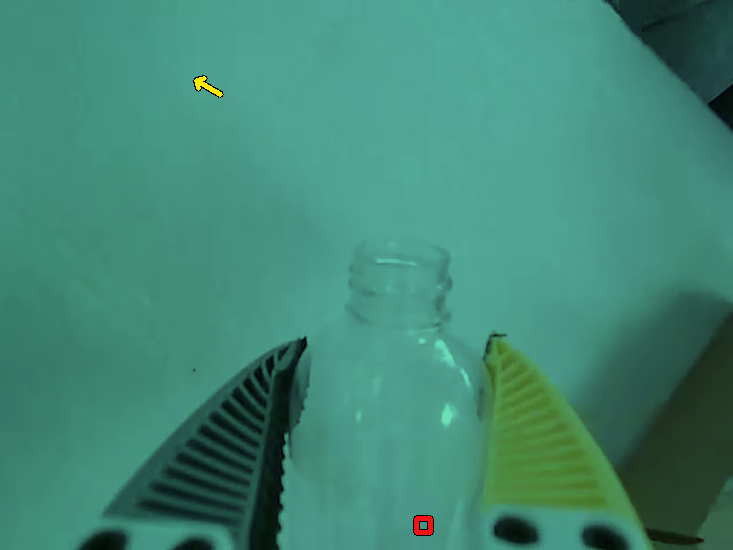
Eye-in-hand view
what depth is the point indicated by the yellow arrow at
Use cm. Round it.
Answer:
24 cm.
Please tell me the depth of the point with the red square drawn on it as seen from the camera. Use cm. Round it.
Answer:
10 cm.
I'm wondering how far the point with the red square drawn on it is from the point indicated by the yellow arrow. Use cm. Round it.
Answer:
21 cm.
